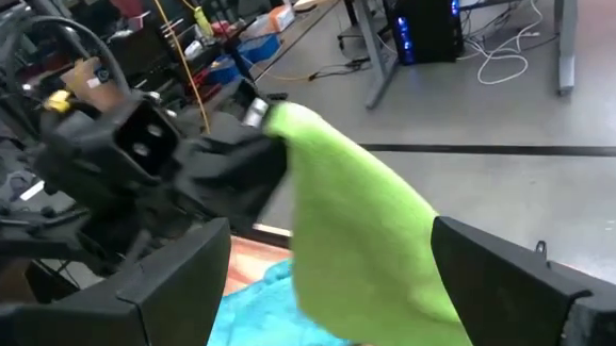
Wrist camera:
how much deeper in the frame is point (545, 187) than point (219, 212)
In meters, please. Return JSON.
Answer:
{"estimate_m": 1.42}
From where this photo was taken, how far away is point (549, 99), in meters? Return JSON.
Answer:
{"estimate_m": 2.08}
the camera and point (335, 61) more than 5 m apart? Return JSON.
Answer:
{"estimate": false}
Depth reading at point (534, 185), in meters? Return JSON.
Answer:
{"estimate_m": 1.67}
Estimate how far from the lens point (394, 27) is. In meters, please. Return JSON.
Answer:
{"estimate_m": 2.93}
